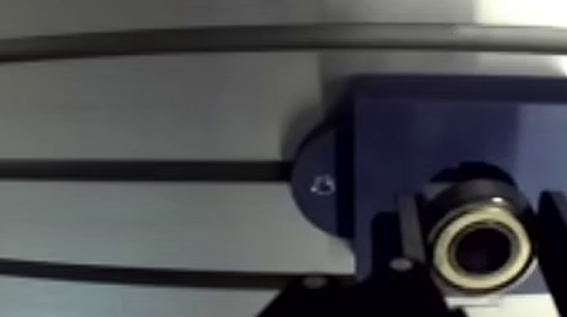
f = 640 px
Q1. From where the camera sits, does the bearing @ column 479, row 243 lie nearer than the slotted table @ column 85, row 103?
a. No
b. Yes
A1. b

